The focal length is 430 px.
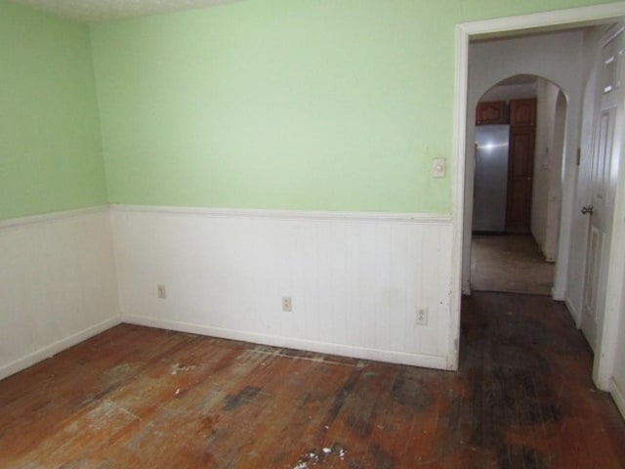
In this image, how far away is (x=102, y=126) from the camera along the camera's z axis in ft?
11.2

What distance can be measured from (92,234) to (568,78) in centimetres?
416

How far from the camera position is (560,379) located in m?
2.57

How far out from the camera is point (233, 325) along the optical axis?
10.7 ft

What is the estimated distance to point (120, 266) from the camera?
3.61 m

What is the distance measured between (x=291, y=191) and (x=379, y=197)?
0.61m

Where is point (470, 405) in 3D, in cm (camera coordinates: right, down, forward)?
(87, 94, 234)

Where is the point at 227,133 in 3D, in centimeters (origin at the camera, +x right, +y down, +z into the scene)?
(-60, -71, 301)

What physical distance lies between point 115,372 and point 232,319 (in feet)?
2.83

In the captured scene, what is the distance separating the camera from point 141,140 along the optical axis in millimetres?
3309

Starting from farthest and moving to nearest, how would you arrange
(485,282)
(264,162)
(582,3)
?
(485,282) → (264,162) → (582,3)

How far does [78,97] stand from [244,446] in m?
2.78

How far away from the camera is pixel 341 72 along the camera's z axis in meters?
2.65

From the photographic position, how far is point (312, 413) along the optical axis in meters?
2.30

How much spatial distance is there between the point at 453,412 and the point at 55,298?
9.16 feet

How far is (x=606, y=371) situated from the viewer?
94.8 inches

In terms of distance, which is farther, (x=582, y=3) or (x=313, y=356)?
(x=313, y=356)

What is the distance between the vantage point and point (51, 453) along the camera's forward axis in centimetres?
205

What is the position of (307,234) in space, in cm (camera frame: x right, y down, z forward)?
(-4, 0, 292)

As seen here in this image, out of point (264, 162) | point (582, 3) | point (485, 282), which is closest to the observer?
point (582, 3)

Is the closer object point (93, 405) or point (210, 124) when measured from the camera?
point (93, 405)

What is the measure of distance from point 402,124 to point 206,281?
186 centimetres
